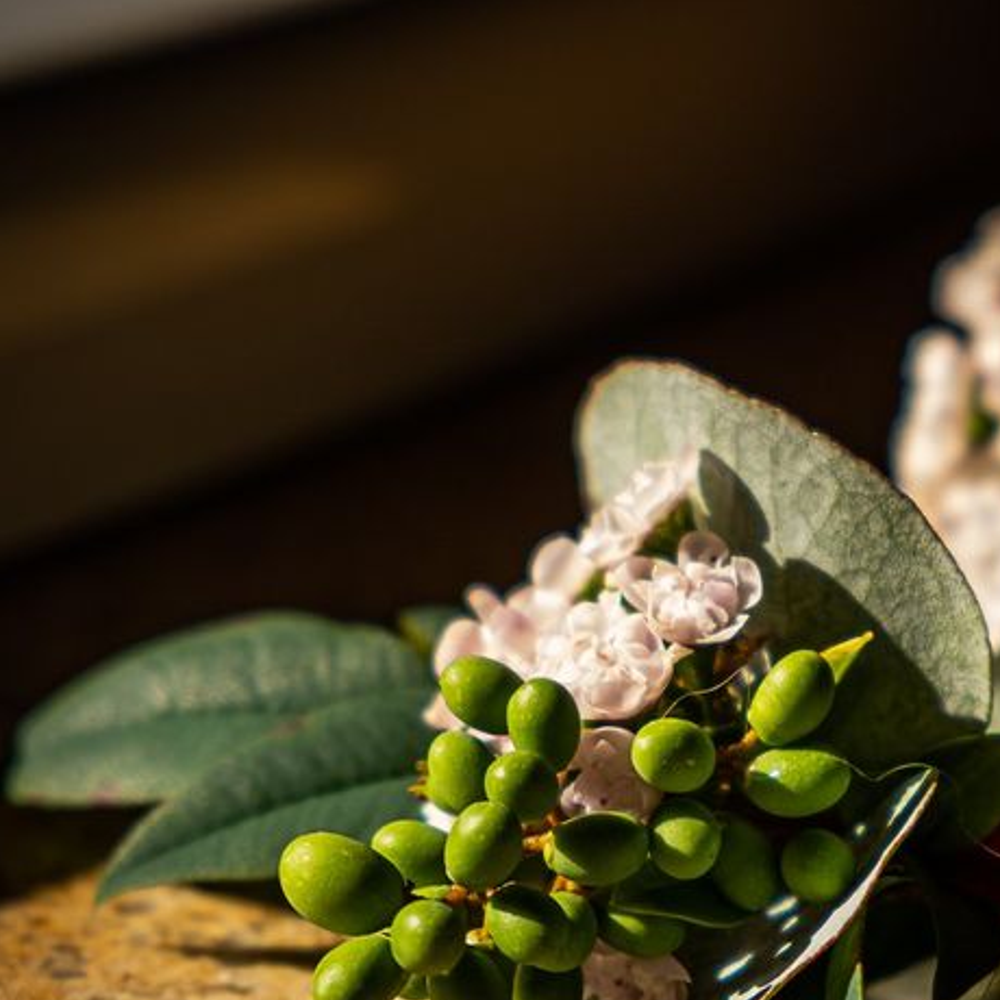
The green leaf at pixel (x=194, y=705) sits 11.1 in from the camera.
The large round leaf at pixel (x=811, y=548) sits 9.9 in from the camera.
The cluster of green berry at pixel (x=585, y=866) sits 9.0 in from the camera.
